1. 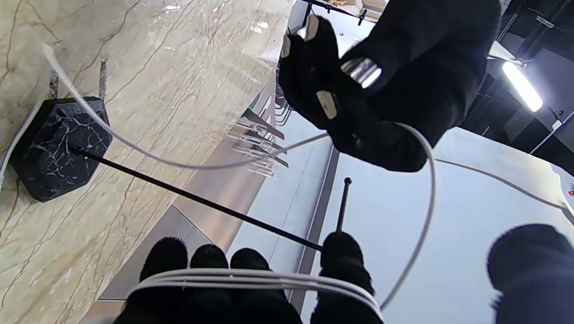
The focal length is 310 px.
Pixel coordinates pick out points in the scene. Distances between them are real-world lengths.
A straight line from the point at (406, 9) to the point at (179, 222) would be 572mm long.
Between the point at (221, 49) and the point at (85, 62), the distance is 312mm.
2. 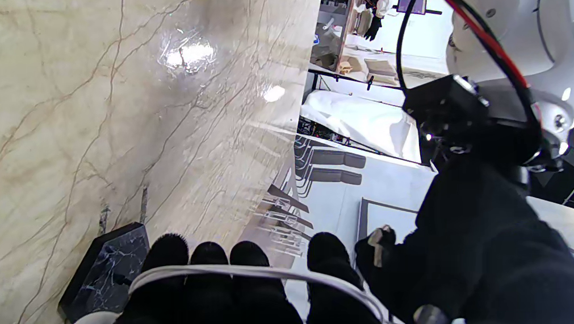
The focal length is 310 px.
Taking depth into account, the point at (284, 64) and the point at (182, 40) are 439mm apart.
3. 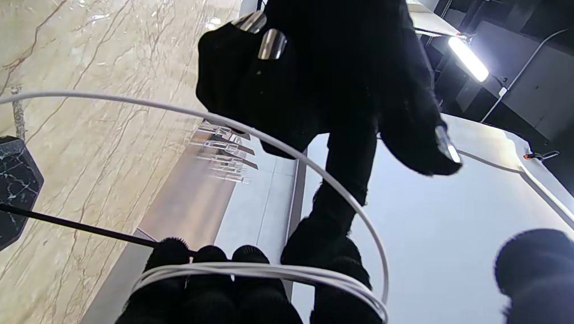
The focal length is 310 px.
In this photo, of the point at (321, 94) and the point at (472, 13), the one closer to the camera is the point at (321, 94).
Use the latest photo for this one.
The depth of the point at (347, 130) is 154mm.
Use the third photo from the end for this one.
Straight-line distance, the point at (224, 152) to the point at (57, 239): 561mm.
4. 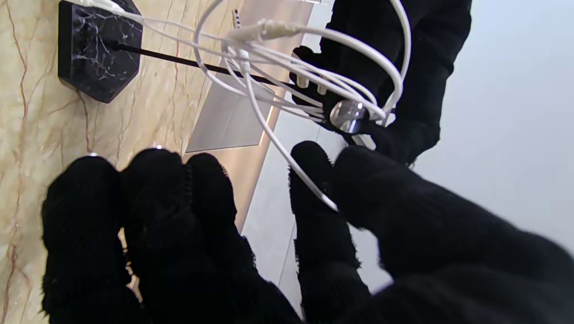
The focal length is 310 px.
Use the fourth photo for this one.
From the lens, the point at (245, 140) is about 591mm away.
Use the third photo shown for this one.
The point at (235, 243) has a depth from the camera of 656mm.
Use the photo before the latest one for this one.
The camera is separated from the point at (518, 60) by 3115mm.
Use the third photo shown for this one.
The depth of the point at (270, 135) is 158mm.
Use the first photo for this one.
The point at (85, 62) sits 246mm from the camera.
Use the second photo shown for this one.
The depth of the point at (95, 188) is 228mm.
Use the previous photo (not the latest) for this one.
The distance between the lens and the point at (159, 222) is 626mm.
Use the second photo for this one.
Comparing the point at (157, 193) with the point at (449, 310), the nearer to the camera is the point at (449, 310).
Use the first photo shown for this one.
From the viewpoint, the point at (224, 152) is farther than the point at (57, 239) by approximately 548mm.
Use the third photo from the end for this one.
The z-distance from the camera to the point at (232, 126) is 482mm.
